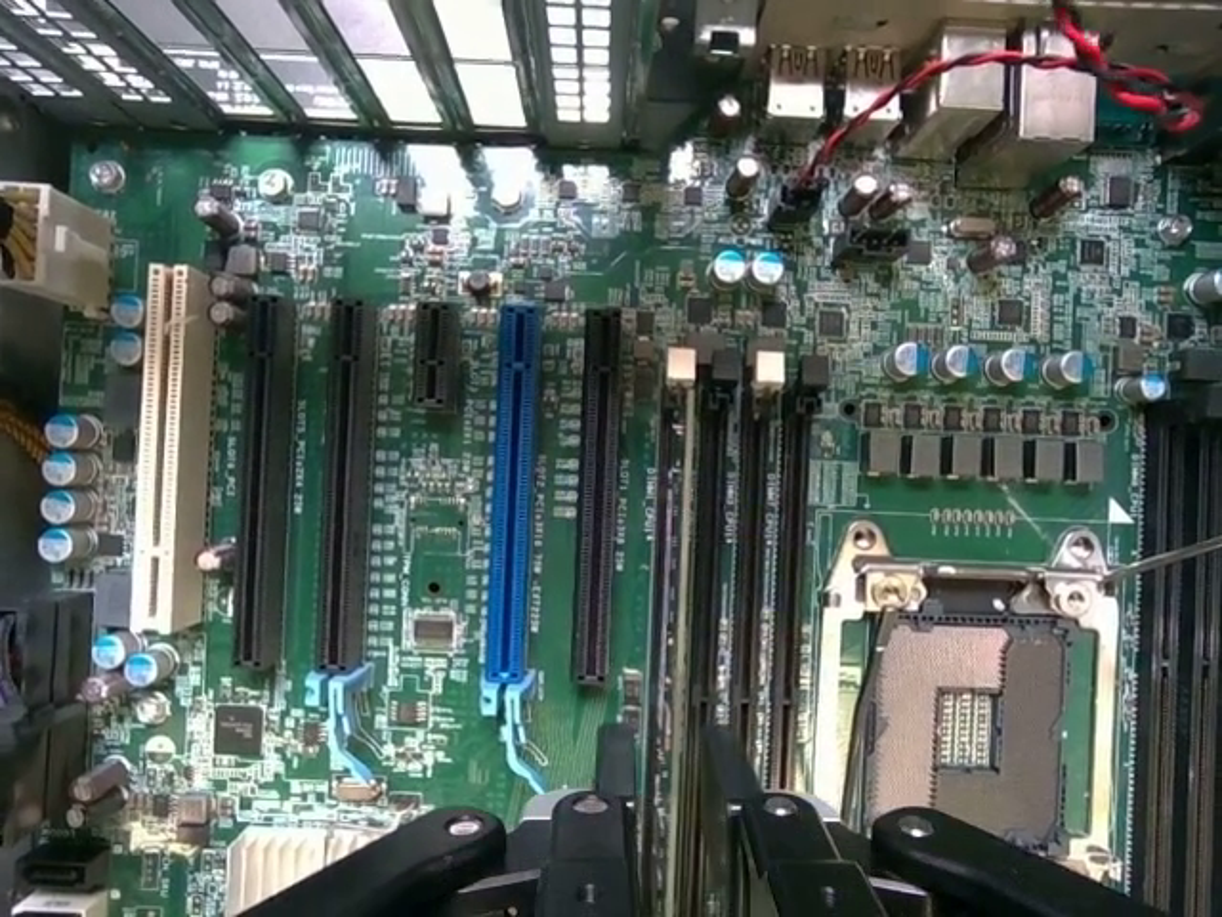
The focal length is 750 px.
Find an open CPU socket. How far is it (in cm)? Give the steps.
Location: (976, 707)
Edge pixels: (816, 694), (1115, 702)
Span in pixels = √((1115 - 816)² + (702 - 694)²) = 299 px
True span ≈ 7.8 cm
Distance from the camera = focal length · true span / span in pixels = 750 · 7.8 / 299 = 19.6 cm
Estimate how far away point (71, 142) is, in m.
0.187
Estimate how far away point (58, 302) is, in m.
0.188
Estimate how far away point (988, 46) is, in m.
0.163
